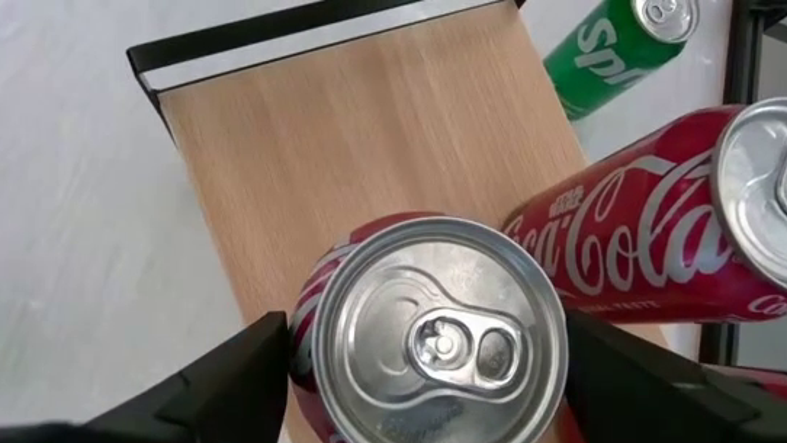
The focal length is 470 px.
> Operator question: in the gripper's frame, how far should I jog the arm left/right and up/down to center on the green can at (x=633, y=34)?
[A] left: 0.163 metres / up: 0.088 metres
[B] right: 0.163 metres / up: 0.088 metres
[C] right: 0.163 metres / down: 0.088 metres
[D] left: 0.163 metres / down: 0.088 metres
B
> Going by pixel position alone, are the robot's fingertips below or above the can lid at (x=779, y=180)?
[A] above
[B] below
B
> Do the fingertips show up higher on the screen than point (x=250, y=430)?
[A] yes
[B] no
A
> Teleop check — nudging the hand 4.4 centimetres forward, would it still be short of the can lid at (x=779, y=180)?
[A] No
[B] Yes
A
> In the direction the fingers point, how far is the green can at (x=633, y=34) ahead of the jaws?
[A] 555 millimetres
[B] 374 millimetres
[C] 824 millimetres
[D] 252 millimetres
D
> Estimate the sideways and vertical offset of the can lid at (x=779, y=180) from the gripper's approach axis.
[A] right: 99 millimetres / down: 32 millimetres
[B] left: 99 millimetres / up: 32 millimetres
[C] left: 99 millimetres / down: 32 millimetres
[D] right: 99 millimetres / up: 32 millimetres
D
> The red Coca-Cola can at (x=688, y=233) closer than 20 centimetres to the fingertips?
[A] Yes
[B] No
A
